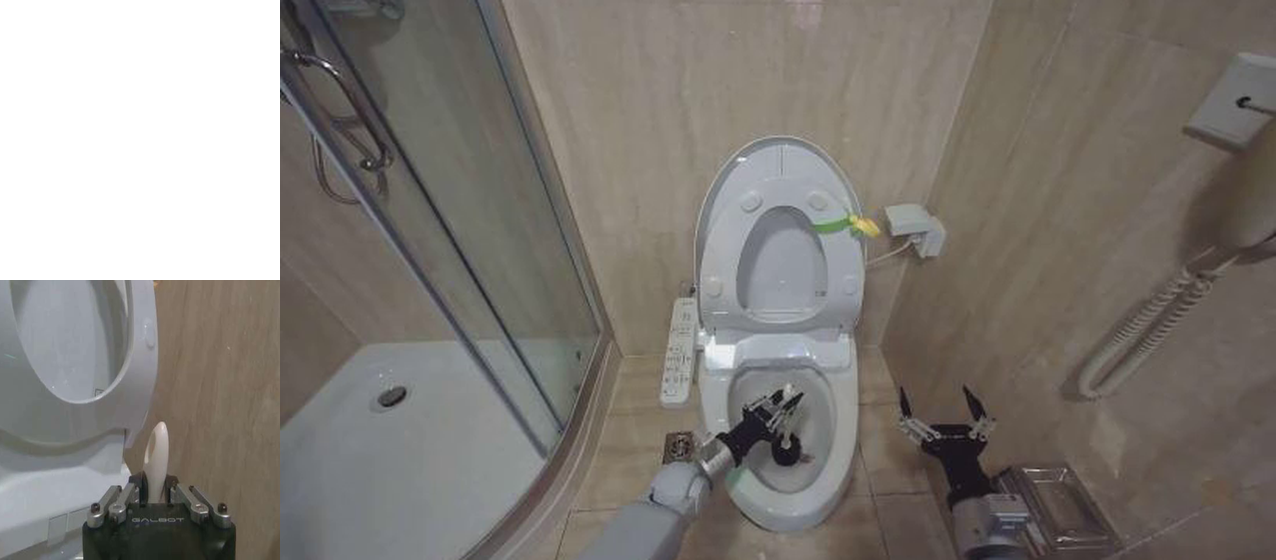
[request] Compute the depth of point (x=194, y=520) in camera coordinates. In mm, please.
[reply] Roughly 116 millimeters from the viewpoint.
[request] Depth estimate for point (x=279, y=352), please. In mm, please.
[reply] The depth is 538 millimeters.
[request] I need the actual distance from point (x=255, y=522) to point (x=194, y=520), not the on-screen one. In mm, please.
[reply] Approximately 574 millimeters.
[request] Say the depth of point (x=16, y=445). In mm, please.
[reply] Roughly 304 millimeters from the viewpoint.
[request] If I'm looking through this camera, how far away is point (x=255, y=522) (mm)?
[reply] About 556 millimeters.
